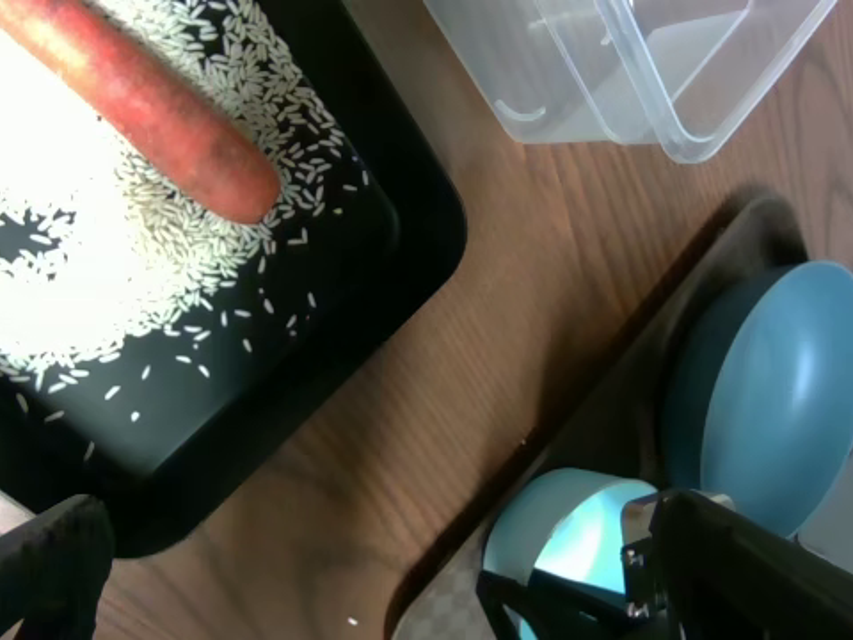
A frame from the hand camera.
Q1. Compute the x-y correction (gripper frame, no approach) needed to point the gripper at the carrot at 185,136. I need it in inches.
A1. 2.6 inches left, 1.7 inches up.

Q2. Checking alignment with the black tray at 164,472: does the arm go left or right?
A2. Left.

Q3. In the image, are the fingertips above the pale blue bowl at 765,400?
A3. No.

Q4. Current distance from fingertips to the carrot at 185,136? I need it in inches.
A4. Approximately 5.8 inches.

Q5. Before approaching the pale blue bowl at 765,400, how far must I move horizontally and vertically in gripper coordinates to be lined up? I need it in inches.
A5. 11.4 inches right, 6.8 inches down.

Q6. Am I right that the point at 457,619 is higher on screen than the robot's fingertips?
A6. No.

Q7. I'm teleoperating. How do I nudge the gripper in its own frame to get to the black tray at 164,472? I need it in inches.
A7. 3.5 inches left, 3.3 inches down, 4.4 inches forward.

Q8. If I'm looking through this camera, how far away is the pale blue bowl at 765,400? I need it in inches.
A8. Approximately 17.1 inches.

